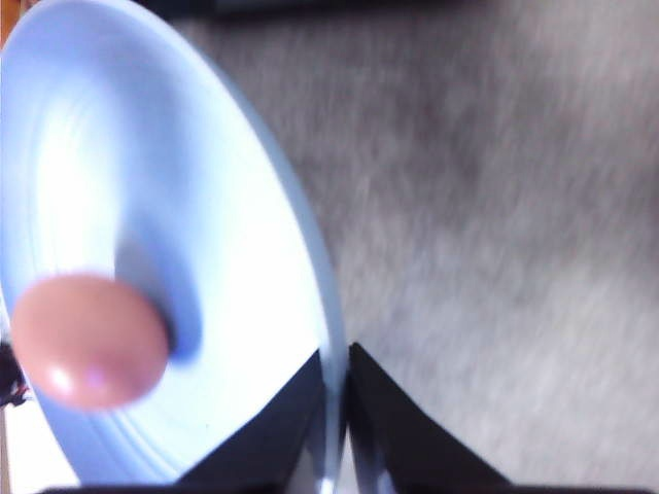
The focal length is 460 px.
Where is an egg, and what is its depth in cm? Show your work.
Location: (90, 340)
Opposite edges: (90, 275), (90, 410)
Apparent size = 410 - 275 = 135 px
Physical size ≈ 4.7 cm
Depth = focal length · physical size / apparent size = 460 · 4.7 / 135 = 16.0 cm
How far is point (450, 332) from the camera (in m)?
0.179
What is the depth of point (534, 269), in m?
0.156
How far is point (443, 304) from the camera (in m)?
0.179
